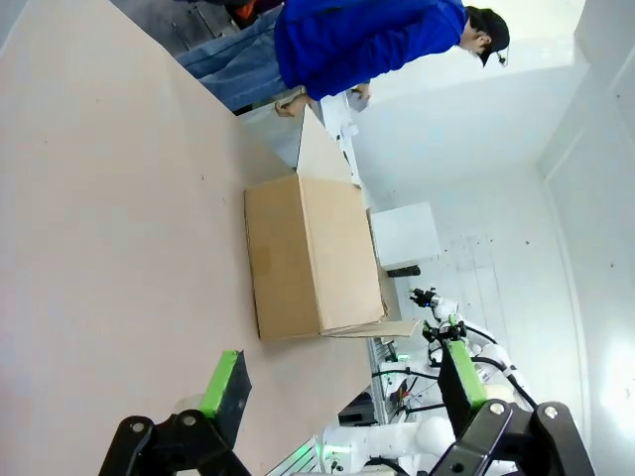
Point <466, 59> — depth? [millimetres] Reply in plain English.
The estimated depth of point <466, 59> from the camera is 1848 millimeters.
Does the camera see point <556, 360> from a shorter distance than point <304, 201>? Write 1 for yes and 0 for no.
0
The large brown corrugated cardboard box at <313, 253> closer than 300 millimeters to the lens? Write 1 for yes and 0 for no.
0
